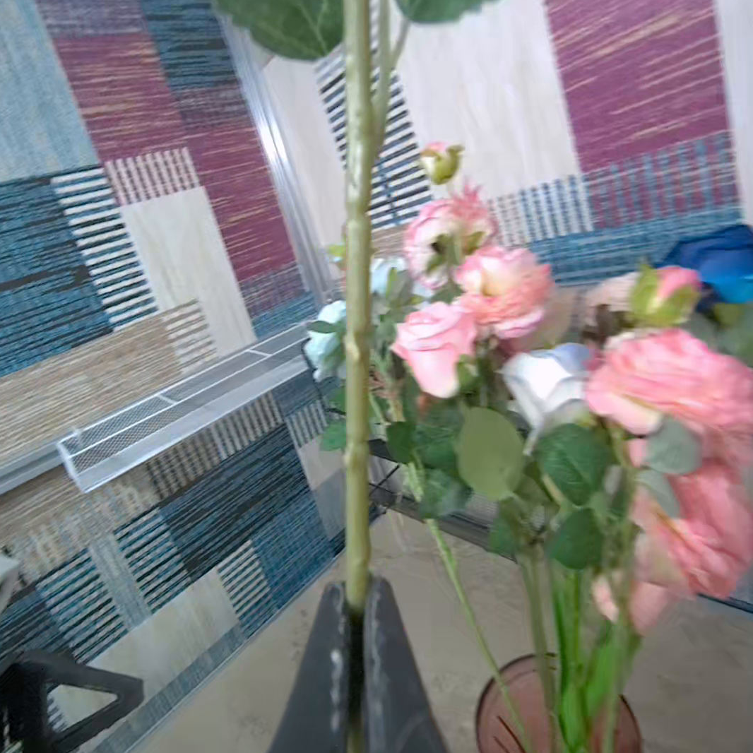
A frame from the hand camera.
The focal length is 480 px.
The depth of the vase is 12.8 in.
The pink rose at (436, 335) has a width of 1.7 in.
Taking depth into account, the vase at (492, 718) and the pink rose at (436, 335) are 9.9 in apart.
